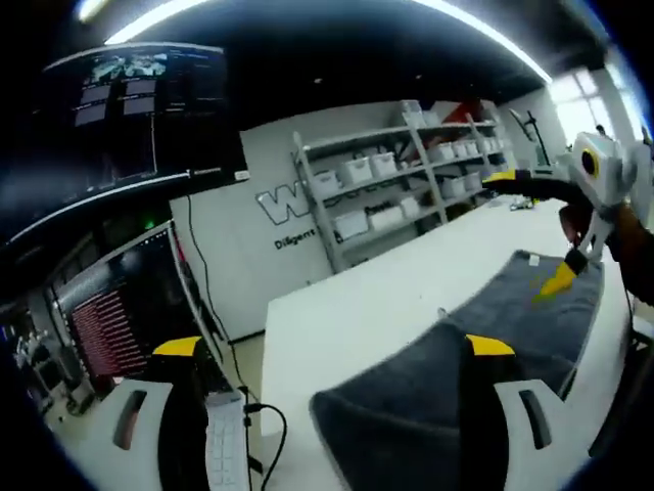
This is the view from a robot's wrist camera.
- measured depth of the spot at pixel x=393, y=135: 2.530 m.
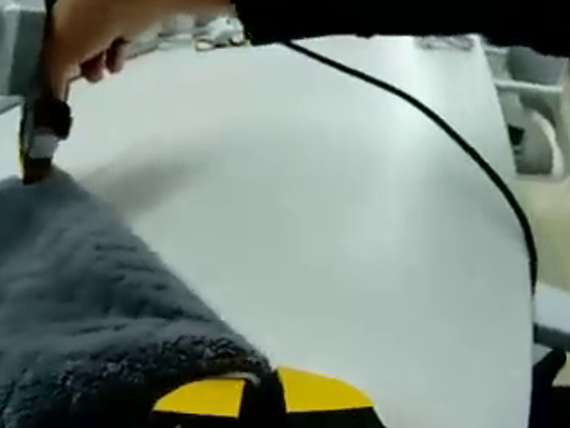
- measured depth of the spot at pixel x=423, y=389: 0.117 m.
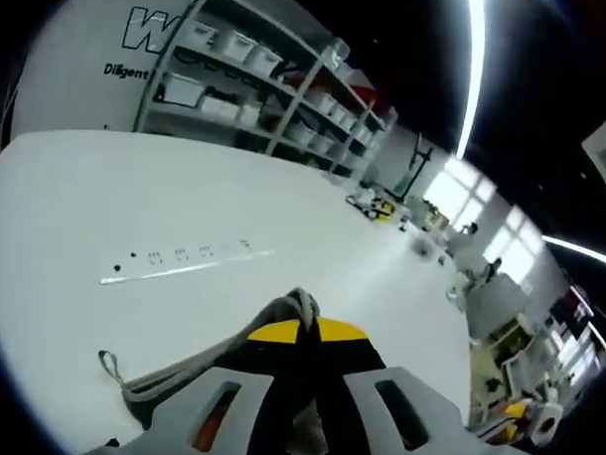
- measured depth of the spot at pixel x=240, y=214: 0.443 m.
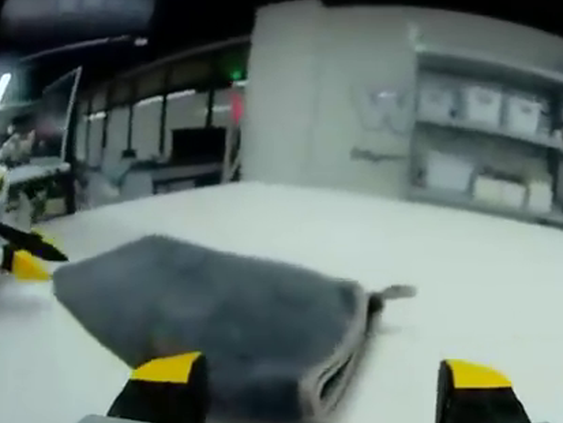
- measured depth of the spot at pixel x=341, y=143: 2.721 m.
